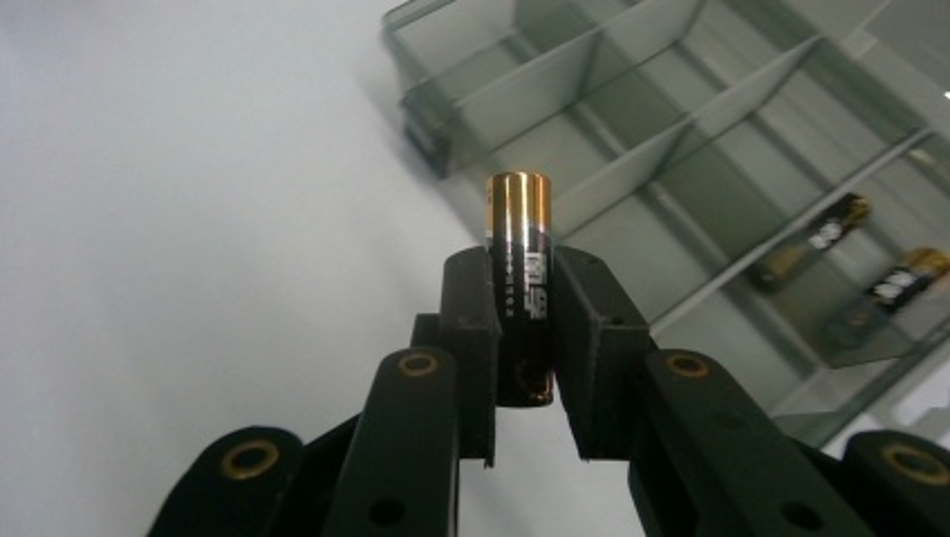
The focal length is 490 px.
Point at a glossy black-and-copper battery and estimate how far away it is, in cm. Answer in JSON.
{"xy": [518, 191], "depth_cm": 9.3}
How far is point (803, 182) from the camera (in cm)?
20.1
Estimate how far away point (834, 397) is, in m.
0.16
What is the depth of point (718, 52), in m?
0.22
